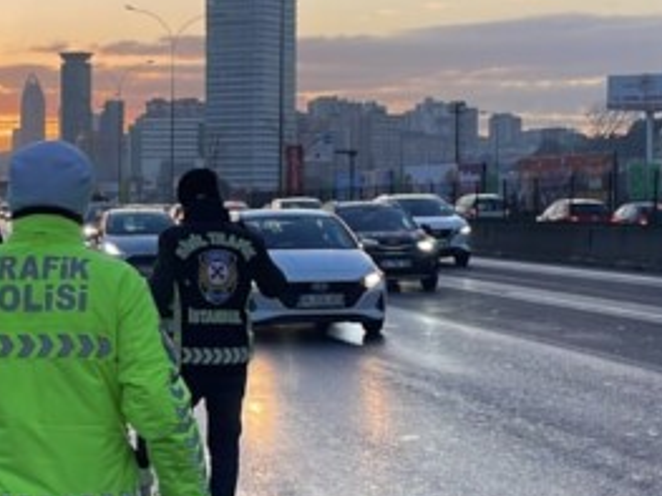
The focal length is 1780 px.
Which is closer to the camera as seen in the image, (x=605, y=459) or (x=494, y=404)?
(x=605, y=459)

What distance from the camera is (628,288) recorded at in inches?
1261

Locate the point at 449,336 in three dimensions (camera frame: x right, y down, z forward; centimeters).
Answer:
(137, 103, 2097)

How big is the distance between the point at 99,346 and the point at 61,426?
20 centimetres

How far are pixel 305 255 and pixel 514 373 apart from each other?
4.39 metres

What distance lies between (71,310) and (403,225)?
88.5 ft

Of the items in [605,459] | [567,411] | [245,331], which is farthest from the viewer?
[567,411]

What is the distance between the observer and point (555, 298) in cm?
2855

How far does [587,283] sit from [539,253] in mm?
13814

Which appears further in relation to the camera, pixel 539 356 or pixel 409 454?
pixel 539 356

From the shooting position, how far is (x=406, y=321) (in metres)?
23.6

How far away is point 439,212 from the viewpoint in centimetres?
4274

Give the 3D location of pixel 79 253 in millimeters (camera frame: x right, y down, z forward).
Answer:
(-573, 11, 4025)

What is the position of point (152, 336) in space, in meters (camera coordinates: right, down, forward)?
(-0.40, 0.20, 3.98)

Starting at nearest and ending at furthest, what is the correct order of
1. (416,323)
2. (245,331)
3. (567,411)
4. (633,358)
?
1. (245,331)
2. (567,411)
3. (633,358)
4. (416,323)

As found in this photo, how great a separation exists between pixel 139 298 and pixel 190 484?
1.50ft

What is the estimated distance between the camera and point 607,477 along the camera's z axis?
34.8 feet

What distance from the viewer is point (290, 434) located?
12.4m

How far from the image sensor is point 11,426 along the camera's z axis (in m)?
3.91

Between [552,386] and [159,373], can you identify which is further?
[552,386]

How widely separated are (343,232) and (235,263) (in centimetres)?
1348

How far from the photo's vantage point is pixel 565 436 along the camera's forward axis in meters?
12.3

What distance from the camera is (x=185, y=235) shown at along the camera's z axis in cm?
806
